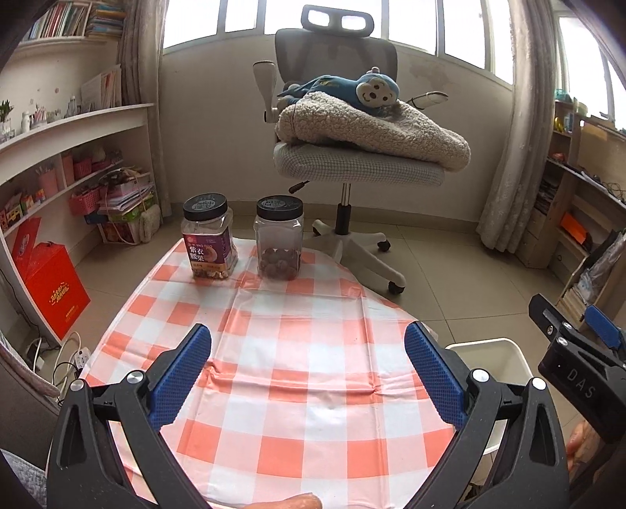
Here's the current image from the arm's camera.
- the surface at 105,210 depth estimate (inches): 35.5
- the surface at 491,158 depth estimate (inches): 43.5
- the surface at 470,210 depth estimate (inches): 51.6
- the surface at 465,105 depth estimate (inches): 37.7
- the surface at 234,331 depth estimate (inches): 15.5
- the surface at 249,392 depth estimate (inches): 12.0
